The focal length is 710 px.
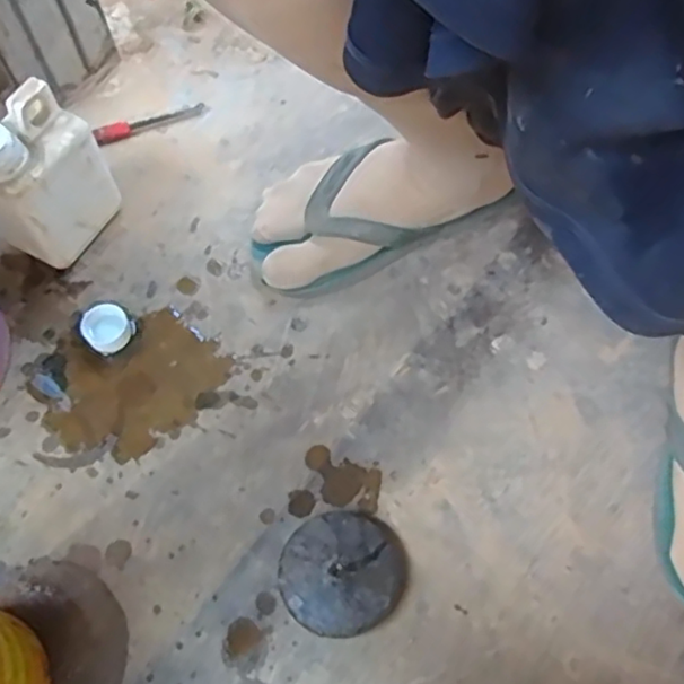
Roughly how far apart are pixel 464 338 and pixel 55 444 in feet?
1.060

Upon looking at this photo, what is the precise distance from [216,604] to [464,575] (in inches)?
6.60

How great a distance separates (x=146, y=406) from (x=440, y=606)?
258 mm

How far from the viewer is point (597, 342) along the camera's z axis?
1.836 feet

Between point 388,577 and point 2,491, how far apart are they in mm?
283

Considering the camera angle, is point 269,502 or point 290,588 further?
point 269,502

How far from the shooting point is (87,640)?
0.463 m

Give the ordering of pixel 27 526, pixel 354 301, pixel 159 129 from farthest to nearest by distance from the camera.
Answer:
pixel 159 129, pixel 354 301, pixel 27 526

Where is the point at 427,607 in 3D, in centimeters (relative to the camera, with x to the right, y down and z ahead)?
(5.6, 17.6, 46.7)

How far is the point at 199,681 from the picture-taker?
451 millimetres

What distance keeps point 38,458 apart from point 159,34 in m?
0.454

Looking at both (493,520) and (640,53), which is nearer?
(640,53)

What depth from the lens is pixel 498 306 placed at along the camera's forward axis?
57.7 centimetres

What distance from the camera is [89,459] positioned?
0.522 meters

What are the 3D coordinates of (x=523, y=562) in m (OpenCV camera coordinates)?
(0.123, 0.150, 0.482)

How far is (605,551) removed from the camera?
1.583ft

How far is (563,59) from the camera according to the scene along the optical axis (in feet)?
0.706

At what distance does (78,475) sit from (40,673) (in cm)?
13.4

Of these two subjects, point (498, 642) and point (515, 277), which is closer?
point (498, 642)

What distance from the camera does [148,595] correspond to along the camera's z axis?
0.475 m

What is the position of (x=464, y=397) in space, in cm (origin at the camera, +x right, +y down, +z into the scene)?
(9.4, 4.3, 54.0)

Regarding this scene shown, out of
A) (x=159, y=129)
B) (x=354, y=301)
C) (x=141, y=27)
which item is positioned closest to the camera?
(x=354, y=301)

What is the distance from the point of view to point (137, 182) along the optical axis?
634mm
